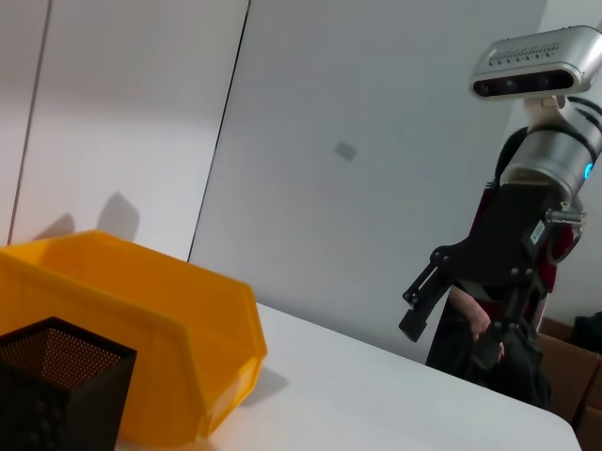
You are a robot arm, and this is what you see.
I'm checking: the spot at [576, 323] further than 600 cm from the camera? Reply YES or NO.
NO.

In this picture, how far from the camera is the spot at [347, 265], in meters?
0.88 m.

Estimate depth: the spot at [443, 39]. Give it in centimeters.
81 cm.

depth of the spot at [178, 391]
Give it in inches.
18 in.

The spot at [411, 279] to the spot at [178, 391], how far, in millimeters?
487 mm.

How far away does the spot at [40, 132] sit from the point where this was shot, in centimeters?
52 cm.

